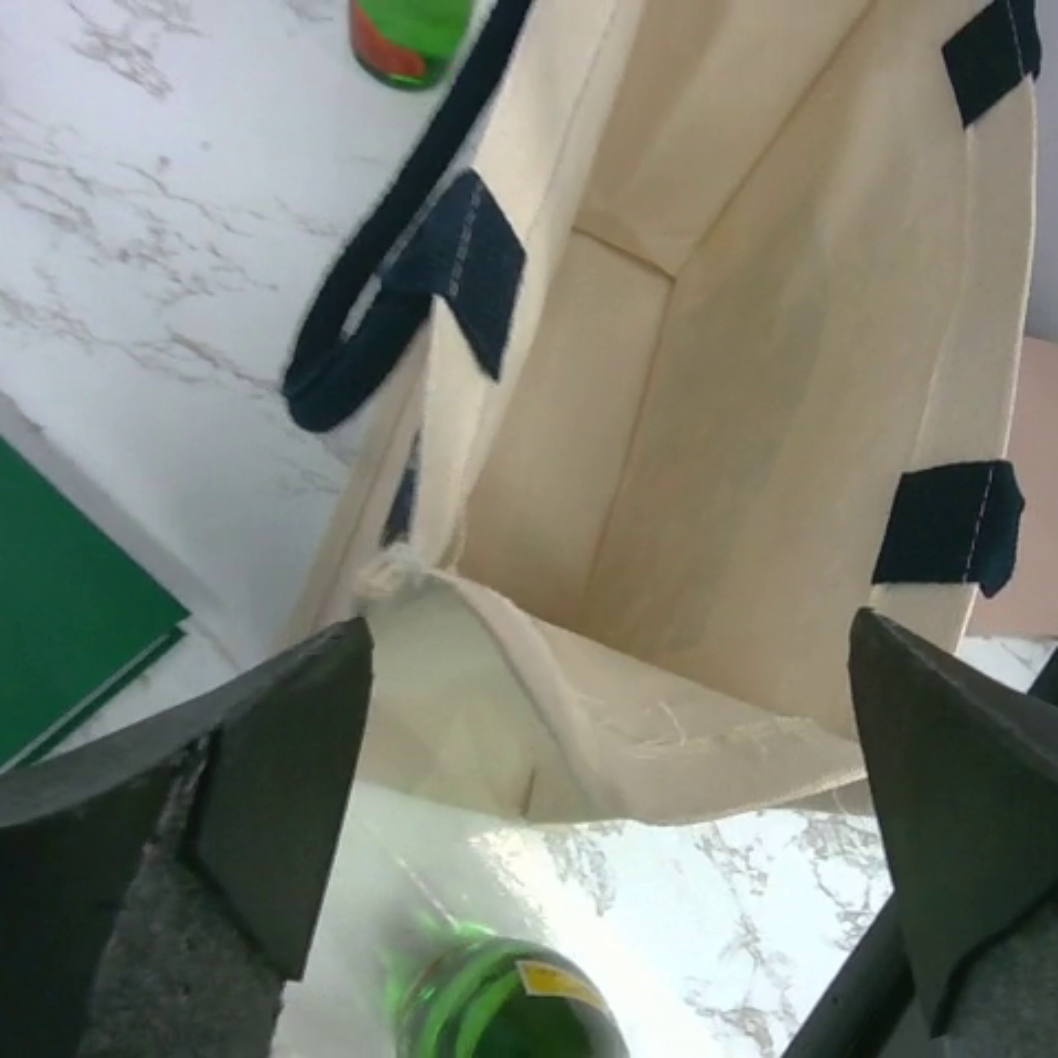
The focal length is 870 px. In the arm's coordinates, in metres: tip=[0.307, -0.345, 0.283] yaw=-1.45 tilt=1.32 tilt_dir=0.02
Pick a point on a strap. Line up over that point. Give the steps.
Strap: at (953, 519)
Spot straight below the gripper: (561, 675)
Gap right in the image: about 0.106 m
Gap up in the image: about 0.051 m
Image right, in the arm's axes = (cos(yaw), sin(yaw)) = (cos(-1.45), sin(-1.45)) = (0.121, -0.993)
Image up, in the arm's axes = (-sin(yaw), cos(yaw)) = (0.993, 0.121)
Move = gap right * image right + gap up * image up = 0.106 * (0.121, -0.993) + 0.051 * (0.993, 0.121) = (0.063, -0.099) m
Target = tip + move = (0.307, -0.345) + (0.063, -0.099) = (0.370, -0.444) m
Length of the move = sqrt(0.063^2 + (-0.099)^2) = 0.117 m
Already lined up (within 0.02 m)? 0.117 >= 0.02, so no
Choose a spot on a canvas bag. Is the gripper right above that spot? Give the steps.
Canvas bag: at (688, 347)
Spot straight below the gripper: (561, 675)
Gap right in the image: about 0.119 m
Gap up in the image: about 0.228 m
Image right, in the arm's axes = (cos(yaw), sin(yaw)) = (cos(-1.45), sin(-1.45)) = (0.121, -0.993)
Image up, in the arm's axes = (-sin(yaw), cos(yaw)) = (0.993, 0.121)
Move = gap right * image right + gap up * image up = 0.119 * (0.121, -0.993) + 0.228 * (0.993, 0.121) = (0.241, -0.091) m
Target = tip + move = (0.307, -0.345) + (0.241, -0.091) = (0.548, -0.436) m
Length of the move = sqrt(0.241^2 + (-0.091)^2) = 0.258 m
Lined up (within 0.02 m)? 0.258 >= 0.02, so no
